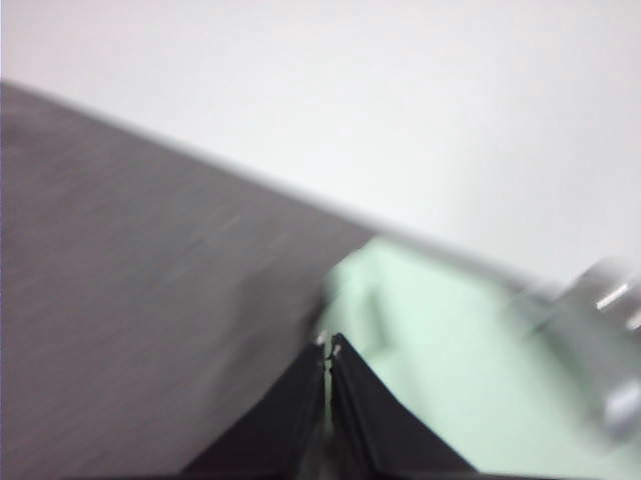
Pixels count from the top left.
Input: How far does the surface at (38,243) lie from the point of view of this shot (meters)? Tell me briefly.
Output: Measured from the camera, the surface at (38,243) is 0.370 m away.
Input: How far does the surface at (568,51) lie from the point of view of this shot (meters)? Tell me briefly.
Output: Measured from the camera, the surface at (568,51) is 0.688 m away.
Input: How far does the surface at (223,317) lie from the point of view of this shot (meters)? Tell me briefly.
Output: Measured from the camera, the surface at (223,317) is 0.390 m away.
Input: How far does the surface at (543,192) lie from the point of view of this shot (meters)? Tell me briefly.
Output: Measured from the camera, the surface at (543,192) is 0.784 m away.
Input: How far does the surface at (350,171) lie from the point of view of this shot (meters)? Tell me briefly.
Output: Measured from the camera, the surface at (350,171) is 0.736 m away.
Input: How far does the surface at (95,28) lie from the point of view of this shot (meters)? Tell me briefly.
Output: Measured from the camera, the surface at (95,28) is 0.612 m away.
